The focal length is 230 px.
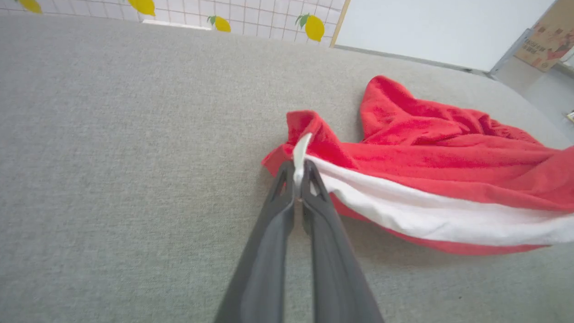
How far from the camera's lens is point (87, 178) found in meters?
0.163

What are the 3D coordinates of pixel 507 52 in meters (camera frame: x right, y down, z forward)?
(1.253, -0.618, 1.179)

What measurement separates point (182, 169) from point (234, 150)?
0.151 ft

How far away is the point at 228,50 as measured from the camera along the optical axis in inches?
11.97

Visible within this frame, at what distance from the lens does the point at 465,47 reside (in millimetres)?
1126

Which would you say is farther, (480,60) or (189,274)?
(480,60)

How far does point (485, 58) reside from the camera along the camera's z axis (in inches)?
47.40

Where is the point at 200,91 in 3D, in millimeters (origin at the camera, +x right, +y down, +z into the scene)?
(-93, -76, 238)

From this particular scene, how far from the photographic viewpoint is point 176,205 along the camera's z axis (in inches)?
6.58

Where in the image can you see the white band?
(431, 210)

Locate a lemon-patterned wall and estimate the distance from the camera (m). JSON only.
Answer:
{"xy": [225, 14], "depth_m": 0.735}

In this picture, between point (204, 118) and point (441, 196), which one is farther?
point (204, 118)

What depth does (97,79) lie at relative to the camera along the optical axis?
22.0cm

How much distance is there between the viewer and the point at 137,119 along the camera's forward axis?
20.1cm

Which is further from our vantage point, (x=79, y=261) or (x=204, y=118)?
(x=204, y=118)

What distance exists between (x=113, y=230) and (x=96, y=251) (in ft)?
0.050

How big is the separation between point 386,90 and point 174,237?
10.92 inches

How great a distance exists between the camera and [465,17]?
0.996 meters

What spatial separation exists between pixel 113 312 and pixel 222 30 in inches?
33.92

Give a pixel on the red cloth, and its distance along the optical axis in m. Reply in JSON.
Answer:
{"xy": [454, 151], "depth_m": 0.196}
